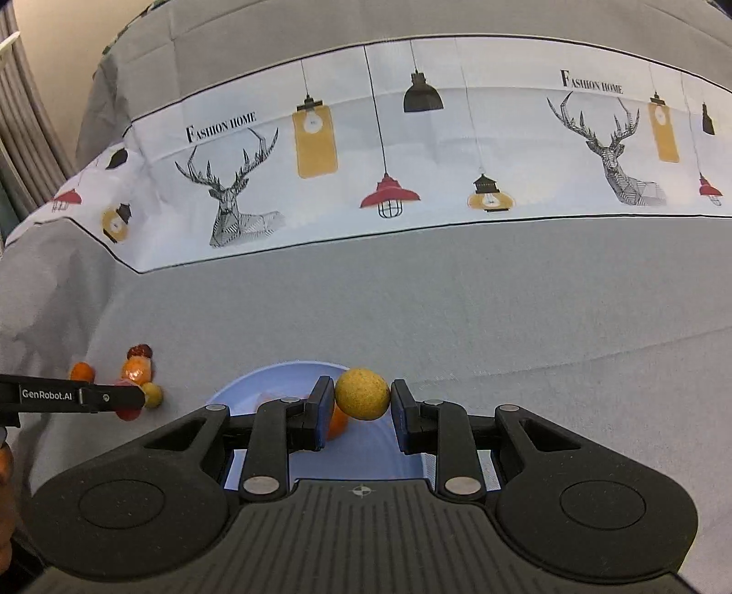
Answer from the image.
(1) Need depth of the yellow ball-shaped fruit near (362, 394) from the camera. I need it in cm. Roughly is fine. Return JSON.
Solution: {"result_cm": 14}
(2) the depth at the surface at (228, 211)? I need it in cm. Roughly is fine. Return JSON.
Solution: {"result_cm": 50}
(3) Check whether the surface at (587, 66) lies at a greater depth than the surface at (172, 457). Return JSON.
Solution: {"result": true}
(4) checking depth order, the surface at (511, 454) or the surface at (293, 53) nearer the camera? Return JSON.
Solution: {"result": "surface at (511, 454)"}
